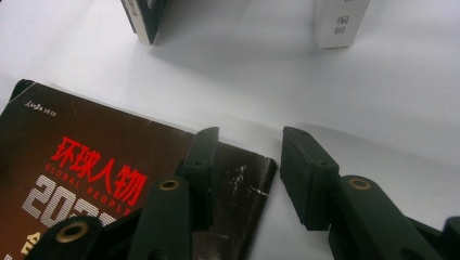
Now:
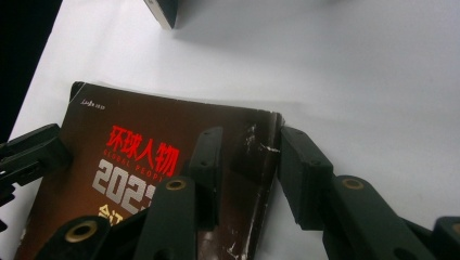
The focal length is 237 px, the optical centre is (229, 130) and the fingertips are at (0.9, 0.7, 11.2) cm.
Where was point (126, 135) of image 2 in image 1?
[79, 151]
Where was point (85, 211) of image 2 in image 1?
[5, 239]
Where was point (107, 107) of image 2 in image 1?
[59, 115]
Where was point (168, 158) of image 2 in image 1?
[132, 184]
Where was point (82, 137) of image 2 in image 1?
[19, 144]
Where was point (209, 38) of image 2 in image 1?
[191, 61]
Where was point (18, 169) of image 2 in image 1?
out of view
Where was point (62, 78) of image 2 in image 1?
[2, 71]
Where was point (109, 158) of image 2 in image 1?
[51, 175]
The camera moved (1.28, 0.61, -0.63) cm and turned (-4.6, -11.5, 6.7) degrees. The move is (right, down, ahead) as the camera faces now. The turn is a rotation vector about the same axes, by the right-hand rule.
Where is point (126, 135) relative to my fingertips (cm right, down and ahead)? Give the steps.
In image 1: (79, 151)
Lens distortion: small
Without the rotation = (79, 151) rotated by (4.6, 11.5, -6.7) degrees = (141, 144)
Parallax in x = 141 - 126 = 15 px
Pixels from centre = 141 - 229 = -88 px
Depth = (focal length · move right - pixels from centre · move ahead) / parallax = (237 · 1.28 - (-88) · (-0.63)) / 15 = (303.36 - 55.44) / 15 = 247.92 / 15 = 16.5 cm
Right of the camera = (x - centre x) · depth / focal length = (126 - 229) · 16.5 / 237 = -7.2 cm
Down from the camera = (y - centre y) · depth / focal length = (135 - 130) · 16.5 / 237 = 0.3 cm
From the fingertips = (right, down, depth) - fingertips = (-7.2, 0.3, 16.5) - (0.9, 0.7, 11.2) = (-8.1, -0.4, 5.3) cm
Would the fingertips close on that exact spot? no
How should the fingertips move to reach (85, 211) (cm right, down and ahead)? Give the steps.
In image 1: (5, 239)
Lens distortion: small, but the parallax is too slight for a reliable depth
Depth ≈ 17.6 cm
Right of the camera ≈ -10.9 cm
Down from the camera ≈ 6.1 cm
From the fingertips = (right, down, depth) - fingertips = (-10.9, 6.1, 17.6) - (0.9, 0.7, 11.2) = (-11.8, 5.4, 6.4) cm
Would the fingertips close on that exact spot? no
